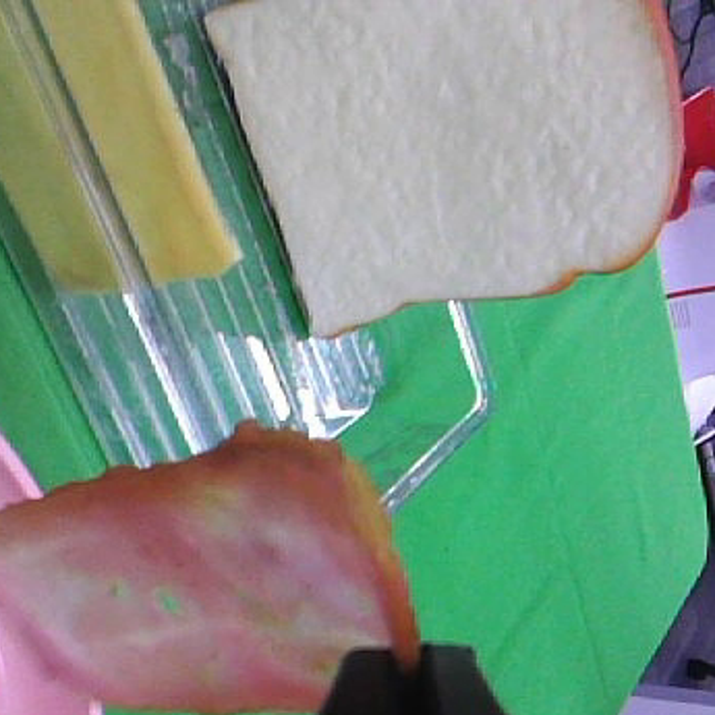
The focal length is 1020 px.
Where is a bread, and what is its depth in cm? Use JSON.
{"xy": [471, 150], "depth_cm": 30.2}
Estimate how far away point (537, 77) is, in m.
0.286
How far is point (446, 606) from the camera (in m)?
0.416
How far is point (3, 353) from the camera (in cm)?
26.0
